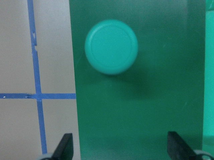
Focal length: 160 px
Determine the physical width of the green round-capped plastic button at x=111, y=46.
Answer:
That'd be about 5.2 cm.
